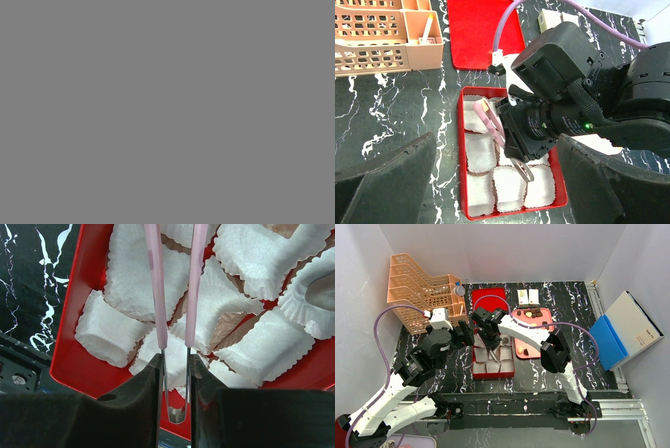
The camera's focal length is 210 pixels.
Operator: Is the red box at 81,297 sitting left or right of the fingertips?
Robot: left
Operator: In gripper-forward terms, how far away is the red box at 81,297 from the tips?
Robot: 5.0 cm
